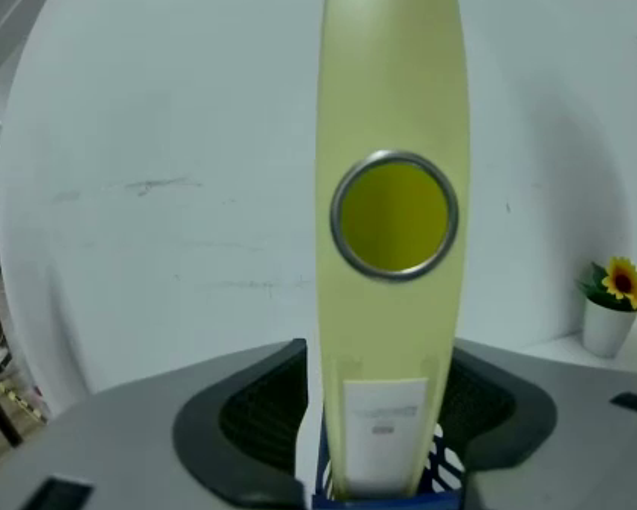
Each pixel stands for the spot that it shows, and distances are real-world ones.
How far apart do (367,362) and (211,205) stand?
316mm

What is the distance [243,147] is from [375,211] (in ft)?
0.984

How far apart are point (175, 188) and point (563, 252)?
648mm

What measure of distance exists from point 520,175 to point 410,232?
361 mm

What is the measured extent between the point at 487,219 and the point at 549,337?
281mm

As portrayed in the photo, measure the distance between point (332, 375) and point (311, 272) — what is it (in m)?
0.242

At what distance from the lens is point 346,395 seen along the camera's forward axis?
0.073 metres

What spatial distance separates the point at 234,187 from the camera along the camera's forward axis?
0.307m

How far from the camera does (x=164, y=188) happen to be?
32.2 cm

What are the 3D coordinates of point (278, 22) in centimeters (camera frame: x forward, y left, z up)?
(25.2, 8.0, 35.0)

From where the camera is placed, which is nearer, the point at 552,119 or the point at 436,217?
the point at 436,217

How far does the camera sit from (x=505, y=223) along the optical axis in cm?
26.9

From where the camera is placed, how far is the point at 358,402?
0.072 metres

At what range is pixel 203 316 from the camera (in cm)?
34.7

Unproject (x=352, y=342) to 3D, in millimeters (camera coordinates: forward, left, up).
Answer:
(69, -10, -27)

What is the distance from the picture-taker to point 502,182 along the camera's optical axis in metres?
0.259

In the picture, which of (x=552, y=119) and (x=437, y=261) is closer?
(x=437, y=261)

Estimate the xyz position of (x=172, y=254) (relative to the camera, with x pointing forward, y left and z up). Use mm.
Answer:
(337, 226, -3)

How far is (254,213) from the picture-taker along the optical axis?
310mm

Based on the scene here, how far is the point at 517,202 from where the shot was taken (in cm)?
26.1

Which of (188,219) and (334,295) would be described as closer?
(334,295)
